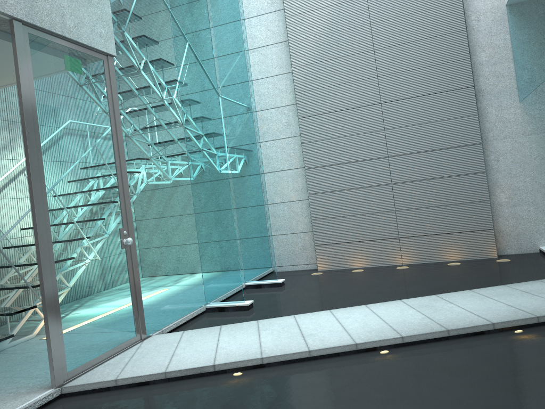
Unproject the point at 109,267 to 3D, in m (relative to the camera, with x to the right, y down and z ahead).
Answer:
(-1.08, 0.52, 3.11)

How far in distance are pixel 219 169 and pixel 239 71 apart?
1.45 meters

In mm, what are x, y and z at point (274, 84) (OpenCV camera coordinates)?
(24, -1321, 6012)

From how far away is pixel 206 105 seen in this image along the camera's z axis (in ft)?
13.9

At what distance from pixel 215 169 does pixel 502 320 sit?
100 inches

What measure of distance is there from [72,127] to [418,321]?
2.48 meters

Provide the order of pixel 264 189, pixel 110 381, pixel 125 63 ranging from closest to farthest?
pixel 110 381 < pixel 125 63 < pixel 264 189

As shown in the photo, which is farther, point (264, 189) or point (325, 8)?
point (325, 8)

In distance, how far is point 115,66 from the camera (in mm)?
3450

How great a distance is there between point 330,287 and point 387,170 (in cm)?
161

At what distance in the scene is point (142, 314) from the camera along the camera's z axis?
3362 millimetres

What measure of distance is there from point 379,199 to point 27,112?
152 inches

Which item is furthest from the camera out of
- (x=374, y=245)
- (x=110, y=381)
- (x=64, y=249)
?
(x=374, y=245)

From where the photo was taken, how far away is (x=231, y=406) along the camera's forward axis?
220cm

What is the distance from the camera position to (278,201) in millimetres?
6024

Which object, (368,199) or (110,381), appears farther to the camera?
(368,199)

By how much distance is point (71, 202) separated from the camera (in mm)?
2863

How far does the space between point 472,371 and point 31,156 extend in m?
2.54

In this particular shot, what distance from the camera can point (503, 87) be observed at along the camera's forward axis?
5175 millimetres

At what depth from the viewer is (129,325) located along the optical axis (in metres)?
3.23

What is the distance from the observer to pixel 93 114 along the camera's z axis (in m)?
3.15

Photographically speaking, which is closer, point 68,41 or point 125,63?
point 68,41

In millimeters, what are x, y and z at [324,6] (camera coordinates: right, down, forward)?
(622, -2151, 5595)
